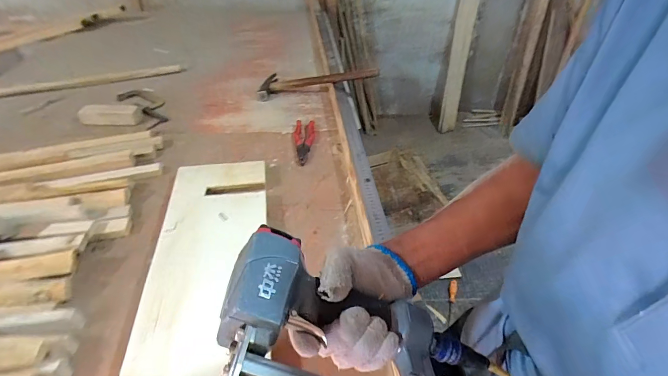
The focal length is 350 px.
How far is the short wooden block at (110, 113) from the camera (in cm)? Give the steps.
Edge pixels: (77, 115), (143, 115)
Real size parallel to the image plane ≈ 19.8 cm
Apparent size = 143 − 77 = 66 px
Depth = focal length × real size / apparent size = 350 × 19.8 / 66 = 105.0 cm
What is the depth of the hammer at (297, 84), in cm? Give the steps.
Edge pixels: (257, 94), (377, 68)
Real size parallel to the image plane ≈ 38.8 cm
Apparent size = √((377 − 257)² + (94 − 68)²) = 123 px
Depth = focal length × real size / apparent size = 350 × 38.8 / 123 = 110.4 cm
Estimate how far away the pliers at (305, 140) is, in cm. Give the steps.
Edge pixels: (301, 120), (301, 166)
Real size parallel to the image plane ≈ 12.2 cm
Apparent size = 166 − 120 = 46 px
Depth = focal length × real size / apparent size = 350 × 12.2 / 46 = 92.8 cm
